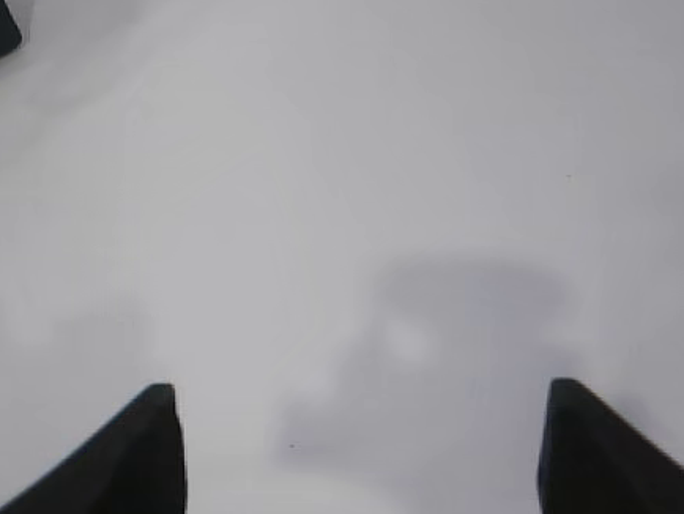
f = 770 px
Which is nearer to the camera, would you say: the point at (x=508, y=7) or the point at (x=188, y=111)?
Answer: point at (x=188, y=111)
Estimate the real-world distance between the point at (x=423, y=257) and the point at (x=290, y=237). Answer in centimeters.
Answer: 7.7
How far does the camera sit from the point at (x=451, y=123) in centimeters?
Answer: 50.4
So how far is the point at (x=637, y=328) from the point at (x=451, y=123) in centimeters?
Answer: 17.8
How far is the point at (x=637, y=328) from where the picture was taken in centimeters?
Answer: 41.4
